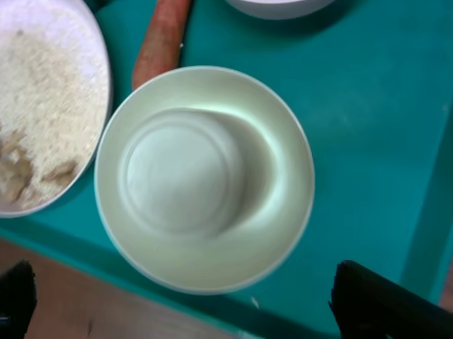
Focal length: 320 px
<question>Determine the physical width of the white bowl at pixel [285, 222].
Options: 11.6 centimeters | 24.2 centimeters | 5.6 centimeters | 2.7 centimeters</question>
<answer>11.6 centimeters</answer>
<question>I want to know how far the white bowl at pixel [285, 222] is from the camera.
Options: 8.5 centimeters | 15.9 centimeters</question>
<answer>15.9 centimeters</answer>
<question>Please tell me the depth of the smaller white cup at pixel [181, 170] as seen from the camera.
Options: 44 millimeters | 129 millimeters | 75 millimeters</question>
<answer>129 millimeters</answer>
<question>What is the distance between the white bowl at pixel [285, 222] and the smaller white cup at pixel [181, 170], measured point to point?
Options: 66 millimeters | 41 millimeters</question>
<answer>66 millimeters</answer>
